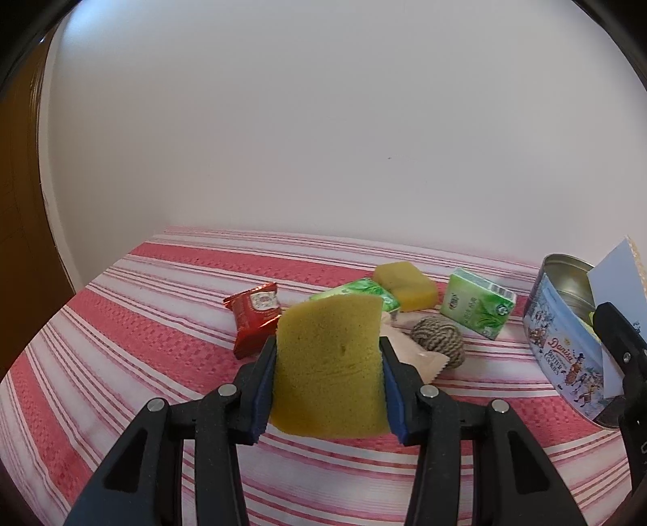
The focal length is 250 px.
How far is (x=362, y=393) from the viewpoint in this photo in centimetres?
8.5

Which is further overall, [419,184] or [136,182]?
[136,182]

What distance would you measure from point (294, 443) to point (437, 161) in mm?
366

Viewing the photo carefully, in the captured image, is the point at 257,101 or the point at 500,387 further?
the point at 257,101

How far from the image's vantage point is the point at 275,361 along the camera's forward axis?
95 mm

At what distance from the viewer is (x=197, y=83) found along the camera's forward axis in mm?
304

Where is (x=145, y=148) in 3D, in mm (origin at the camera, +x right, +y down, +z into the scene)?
(-390, -275, 392)

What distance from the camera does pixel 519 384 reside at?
153 mm

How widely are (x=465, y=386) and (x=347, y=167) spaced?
0.314m

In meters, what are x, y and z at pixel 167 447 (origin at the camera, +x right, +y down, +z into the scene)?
(-0.046, 0.051, 0.049)

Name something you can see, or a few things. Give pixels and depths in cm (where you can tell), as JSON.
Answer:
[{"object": "green packet", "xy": [373, 289]}, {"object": "twine ball", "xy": [439, 344], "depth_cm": 16.2}, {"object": "beige wrapper", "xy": [421, 356], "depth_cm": 15.8}, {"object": "red packet", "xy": [255, 318], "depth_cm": 19.5}, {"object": "yellow sponge", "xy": [330, 364], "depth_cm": 9.1}, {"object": "green carton", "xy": [477, 302], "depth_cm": 19.3}]

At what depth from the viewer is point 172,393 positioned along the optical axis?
15.6 cm

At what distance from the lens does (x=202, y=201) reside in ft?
1.407

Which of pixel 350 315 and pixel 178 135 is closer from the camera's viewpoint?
pixel 350 315

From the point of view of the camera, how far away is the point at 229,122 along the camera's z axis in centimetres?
33.7

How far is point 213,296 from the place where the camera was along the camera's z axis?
26.6cm

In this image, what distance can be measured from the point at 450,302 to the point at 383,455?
0.496 feet

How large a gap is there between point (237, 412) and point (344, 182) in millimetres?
345
